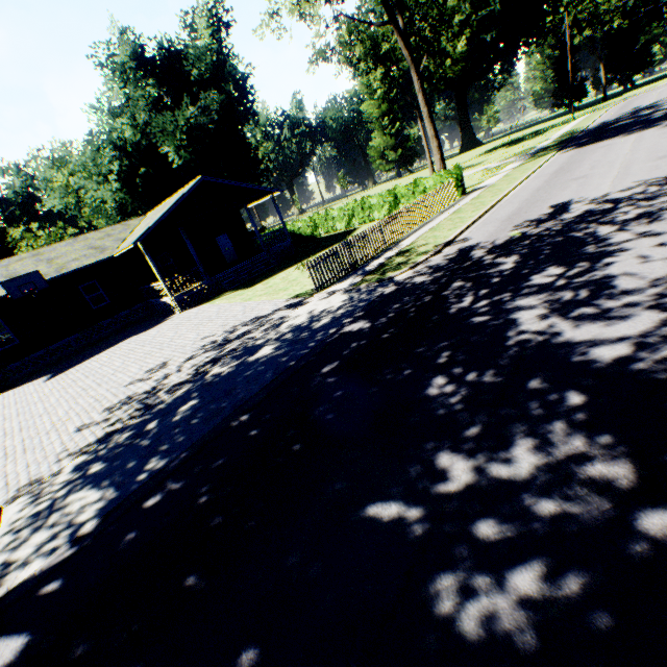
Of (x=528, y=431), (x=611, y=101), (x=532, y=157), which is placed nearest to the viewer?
(x=528, y=431)

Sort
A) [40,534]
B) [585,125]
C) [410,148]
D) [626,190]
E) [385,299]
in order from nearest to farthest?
[40,534] → [385,299] → [626,190] → [585,125] → [410,148]

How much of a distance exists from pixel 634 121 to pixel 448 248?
2443 cm

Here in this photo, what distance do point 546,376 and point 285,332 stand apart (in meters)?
7.08

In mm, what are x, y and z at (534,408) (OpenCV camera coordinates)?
(2597, 964, 4316)

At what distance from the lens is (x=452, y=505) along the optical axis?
11.6 ft

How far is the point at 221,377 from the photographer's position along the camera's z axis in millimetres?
8812

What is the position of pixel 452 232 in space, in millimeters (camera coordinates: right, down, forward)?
(4858, -4095, 13578)

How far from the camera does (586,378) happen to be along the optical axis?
4.44m

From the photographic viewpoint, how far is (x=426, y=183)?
70.8 ft

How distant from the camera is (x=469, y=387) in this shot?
5102mm

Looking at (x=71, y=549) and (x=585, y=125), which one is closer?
(x=71, y=549)

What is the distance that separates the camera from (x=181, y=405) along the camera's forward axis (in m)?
8.12

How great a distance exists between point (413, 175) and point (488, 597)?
73.6 m

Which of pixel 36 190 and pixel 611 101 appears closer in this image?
pixel 611 101

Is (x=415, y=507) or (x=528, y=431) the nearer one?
(x=415, y=507)

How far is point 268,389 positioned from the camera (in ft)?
24.0

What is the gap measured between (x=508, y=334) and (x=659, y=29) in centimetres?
11811

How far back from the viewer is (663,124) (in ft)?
62.1

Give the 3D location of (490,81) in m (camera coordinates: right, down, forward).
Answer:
(33.13, -53.16, 70.44)

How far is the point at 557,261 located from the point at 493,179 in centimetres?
1790

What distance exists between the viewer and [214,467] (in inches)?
219

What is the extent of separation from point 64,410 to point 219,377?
6790 millimetres
